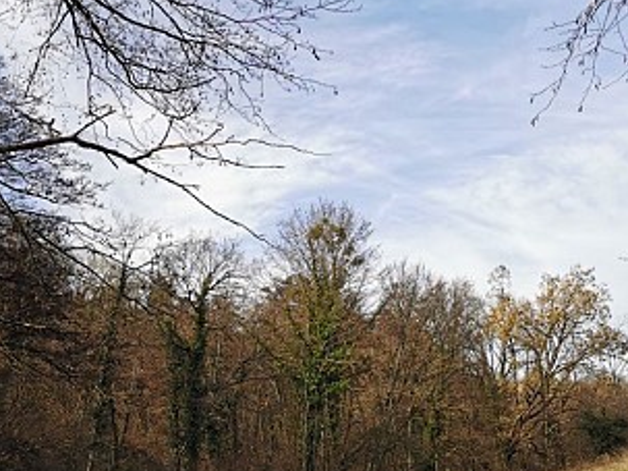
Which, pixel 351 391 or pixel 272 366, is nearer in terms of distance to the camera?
pixel 272 366

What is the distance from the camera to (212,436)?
3336 cm

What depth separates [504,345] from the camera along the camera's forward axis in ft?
152

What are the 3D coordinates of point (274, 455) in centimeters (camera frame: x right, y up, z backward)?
(-159, -888, -3674)

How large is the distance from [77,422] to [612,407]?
34.4 metres

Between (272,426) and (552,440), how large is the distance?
1508 centimetres

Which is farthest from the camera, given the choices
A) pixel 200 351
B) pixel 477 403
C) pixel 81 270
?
pixel 477 403

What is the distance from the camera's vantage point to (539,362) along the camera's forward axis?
46547 mm

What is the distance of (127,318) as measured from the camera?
4.49 metres

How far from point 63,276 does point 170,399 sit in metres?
25.5

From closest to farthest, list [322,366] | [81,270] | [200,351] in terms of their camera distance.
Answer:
[81,270], [200,351], [322,366]

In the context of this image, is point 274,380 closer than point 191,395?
No

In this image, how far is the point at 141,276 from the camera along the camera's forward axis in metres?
3.88

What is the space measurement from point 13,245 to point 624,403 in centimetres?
5151

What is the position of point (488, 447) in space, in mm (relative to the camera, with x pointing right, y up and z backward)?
(8348, -10138, -43657)

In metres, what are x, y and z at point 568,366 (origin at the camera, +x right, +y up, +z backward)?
(13.01, -6.66, -46.40)

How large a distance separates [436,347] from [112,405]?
127 ft

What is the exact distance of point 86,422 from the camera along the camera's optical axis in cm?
2259

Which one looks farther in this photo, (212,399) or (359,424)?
(359,424)

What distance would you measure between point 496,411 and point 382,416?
6.92 metres

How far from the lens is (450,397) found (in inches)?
1709

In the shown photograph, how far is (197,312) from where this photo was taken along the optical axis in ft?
15.0

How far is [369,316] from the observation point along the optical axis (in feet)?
129
